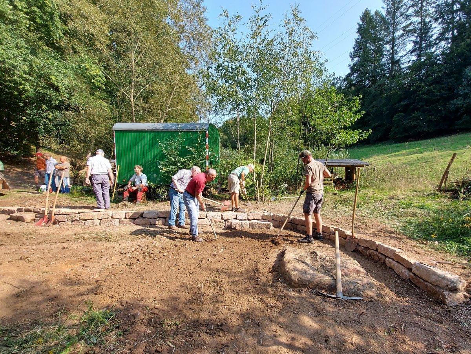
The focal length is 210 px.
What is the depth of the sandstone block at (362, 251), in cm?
370.7
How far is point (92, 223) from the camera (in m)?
5.32
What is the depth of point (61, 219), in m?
5.34
